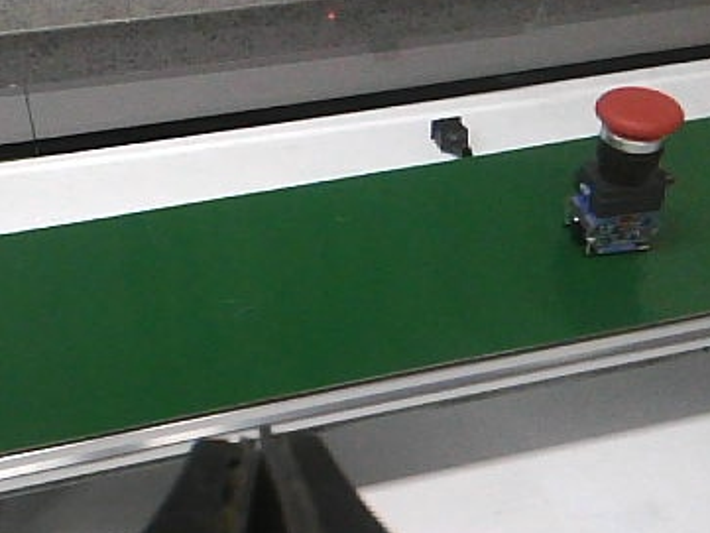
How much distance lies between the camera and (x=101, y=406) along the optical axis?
396 millimetres

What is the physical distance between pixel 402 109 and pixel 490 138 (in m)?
0.07

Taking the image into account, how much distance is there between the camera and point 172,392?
40.5 cm

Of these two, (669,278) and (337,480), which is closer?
(337,480)

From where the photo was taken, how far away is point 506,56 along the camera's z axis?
29.10 inches

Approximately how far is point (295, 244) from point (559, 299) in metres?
0.13

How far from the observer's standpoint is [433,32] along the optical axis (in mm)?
694

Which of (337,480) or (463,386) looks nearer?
(337,480)

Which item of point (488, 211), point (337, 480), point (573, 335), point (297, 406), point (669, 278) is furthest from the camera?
point (488, 211)

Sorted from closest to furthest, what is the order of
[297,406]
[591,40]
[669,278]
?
[297,406], [669,278], [591,40]

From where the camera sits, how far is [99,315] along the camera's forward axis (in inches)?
17.27

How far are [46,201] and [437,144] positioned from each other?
271 mm

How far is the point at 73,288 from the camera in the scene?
17.81 inches

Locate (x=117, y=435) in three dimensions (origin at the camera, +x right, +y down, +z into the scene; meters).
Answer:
(-0.097, 0.069, 0.386)

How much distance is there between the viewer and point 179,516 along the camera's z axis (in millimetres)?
96

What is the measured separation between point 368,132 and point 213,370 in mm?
324

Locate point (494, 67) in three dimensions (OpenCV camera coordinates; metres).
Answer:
(0.103, -0.149, 0.743)

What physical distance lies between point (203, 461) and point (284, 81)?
602mm

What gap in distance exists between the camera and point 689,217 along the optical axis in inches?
20.06

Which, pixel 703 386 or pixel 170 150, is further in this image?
pixel 170 150

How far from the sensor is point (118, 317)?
43.8 cm

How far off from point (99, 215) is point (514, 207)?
0.872 feet

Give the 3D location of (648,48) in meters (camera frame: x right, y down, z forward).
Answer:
(0.224, -0.168, 0.779)
